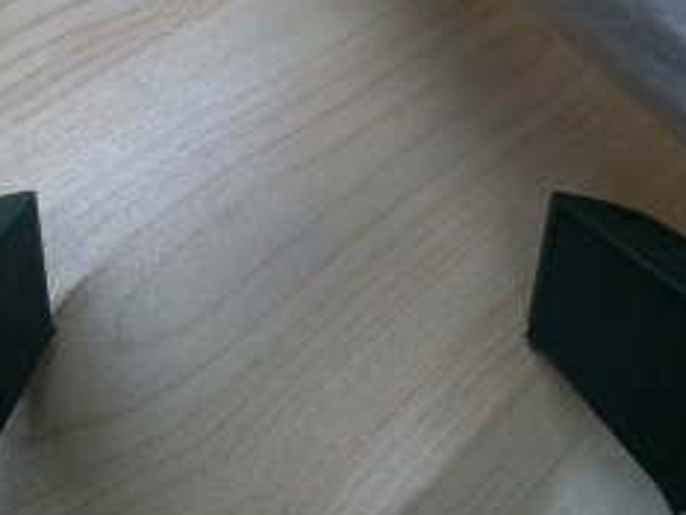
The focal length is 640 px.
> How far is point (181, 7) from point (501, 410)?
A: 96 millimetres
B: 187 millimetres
A
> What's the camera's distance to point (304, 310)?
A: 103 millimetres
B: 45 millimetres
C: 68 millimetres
A
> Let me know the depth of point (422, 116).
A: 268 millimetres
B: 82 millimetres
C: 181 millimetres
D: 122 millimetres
D
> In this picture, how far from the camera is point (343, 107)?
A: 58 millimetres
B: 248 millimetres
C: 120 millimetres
C
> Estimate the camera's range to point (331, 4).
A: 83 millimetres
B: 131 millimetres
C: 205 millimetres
B
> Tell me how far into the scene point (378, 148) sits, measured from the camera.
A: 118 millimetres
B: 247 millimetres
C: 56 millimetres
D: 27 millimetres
A
